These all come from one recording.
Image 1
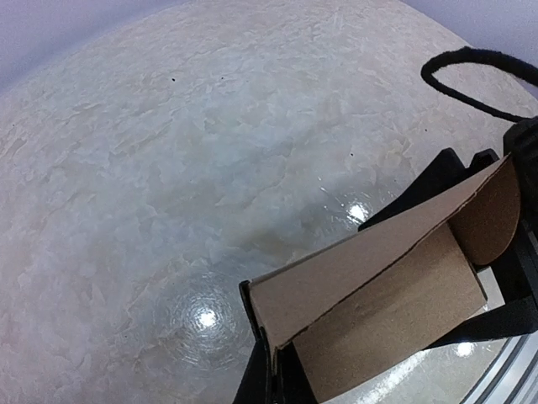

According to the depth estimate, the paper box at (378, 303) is 11.7 cm from the camera.
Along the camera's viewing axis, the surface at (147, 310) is 20.9 cm out.
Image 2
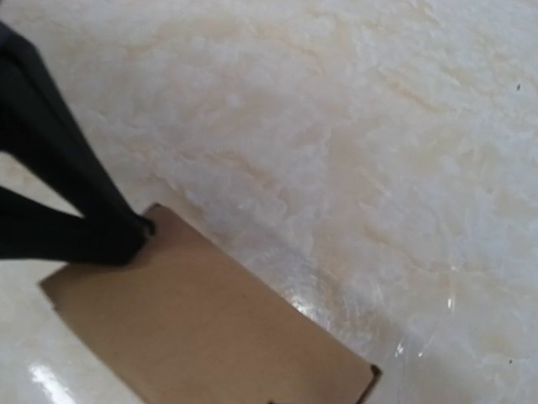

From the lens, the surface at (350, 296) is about 25.5 cm away.
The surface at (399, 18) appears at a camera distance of 38.7 cm.
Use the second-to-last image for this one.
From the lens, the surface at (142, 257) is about 23.0 cm away.
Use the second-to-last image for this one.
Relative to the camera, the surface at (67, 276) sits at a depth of 21.8 cm.
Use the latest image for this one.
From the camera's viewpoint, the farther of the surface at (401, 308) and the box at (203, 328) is the surface at (401, 308).
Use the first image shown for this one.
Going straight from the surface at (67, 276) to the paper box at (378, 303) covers 25.1 cm.
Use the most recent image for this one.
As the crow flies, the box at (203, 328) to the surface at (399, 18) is 36.3 cm.
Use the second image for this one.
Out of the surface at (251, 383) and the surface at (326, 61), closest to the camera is the surface at (251, 383).
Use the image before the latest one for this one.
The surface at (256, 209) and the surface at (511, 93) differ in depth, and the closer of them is the surface at (256, 209).
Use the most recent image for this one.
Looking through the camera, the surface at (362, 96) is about 33.6 cm away.
